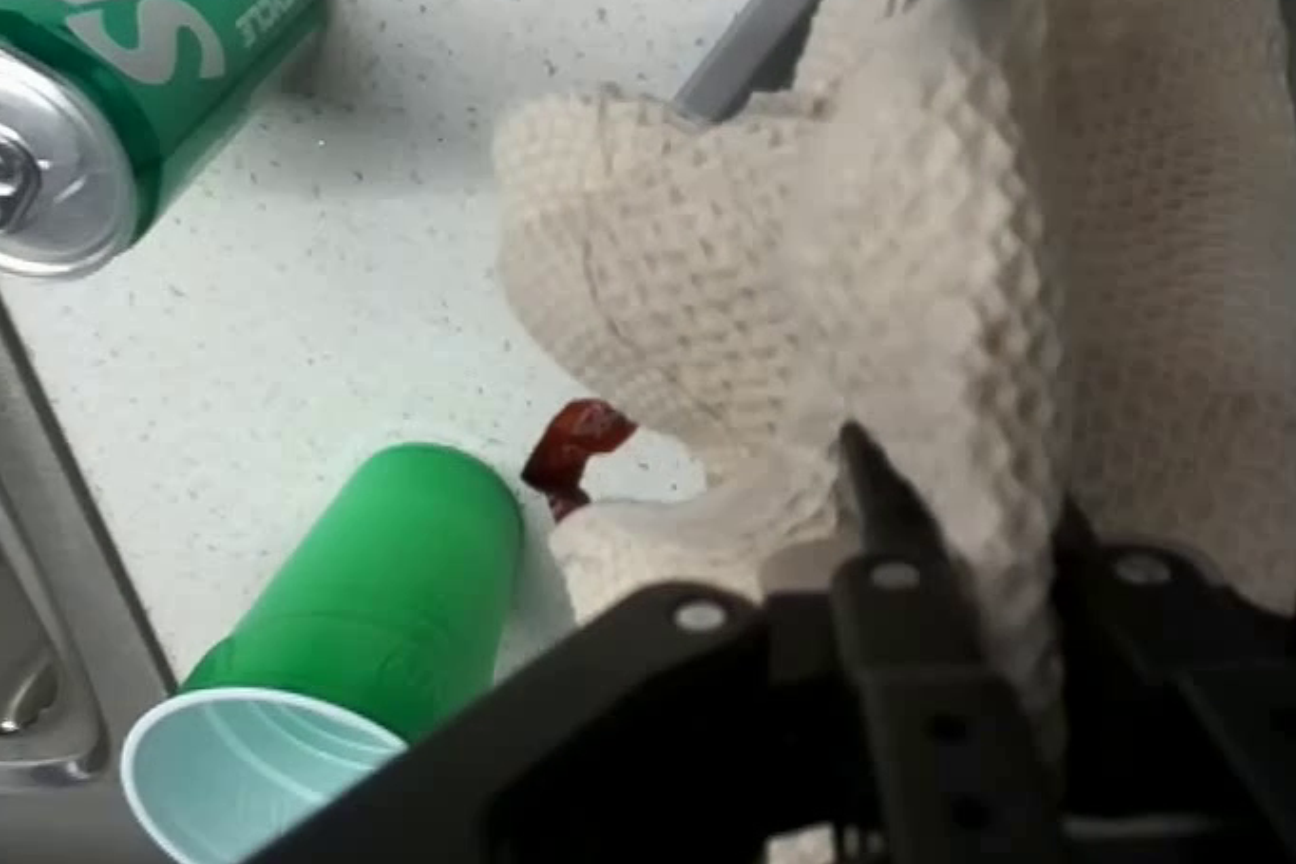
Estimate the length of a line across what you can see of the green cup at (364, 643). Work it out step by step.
Physical span ~ 13.7 cm
Opposite edges: (177, 860), (505, 482)
Span in pixels = sqrt((505 - 177)**2 + (860 - 482)**2) = 500 px
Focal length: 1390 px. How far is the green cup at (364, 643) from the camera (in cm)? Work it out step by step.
Distance from the camera = focal length * physical span / span in pixels = 1390 * 13.7 / 500 = 38.1 cm
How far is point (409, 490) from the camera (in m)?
0.41
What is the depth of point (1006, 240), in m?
0.14
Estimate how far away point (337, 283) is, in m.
0.40
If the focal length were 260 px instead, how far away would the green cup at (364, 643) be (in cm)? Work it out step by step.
Distance from the camera = focal length * physical span / span in pixels = 260 * 13.7 / 500 = 7.1 cm
